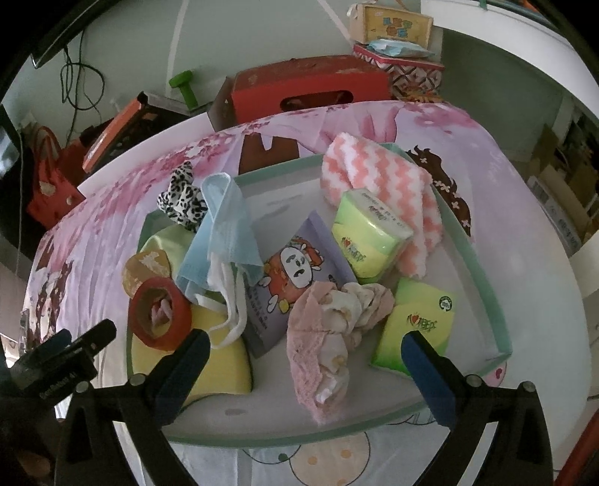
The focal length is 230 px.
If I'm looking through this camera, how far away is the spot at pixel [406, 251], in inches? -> 5.4 in
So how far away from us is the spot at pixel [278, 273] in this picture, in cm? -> 15.3 cm
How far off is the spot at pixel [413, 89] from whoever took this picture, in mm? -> 402 mm
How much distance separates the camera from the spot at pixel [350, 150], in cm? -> 15.2 cm
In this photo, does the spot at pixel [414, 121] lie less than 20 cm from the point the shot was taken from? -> no
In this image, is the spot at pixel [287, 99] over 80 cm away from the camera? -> no
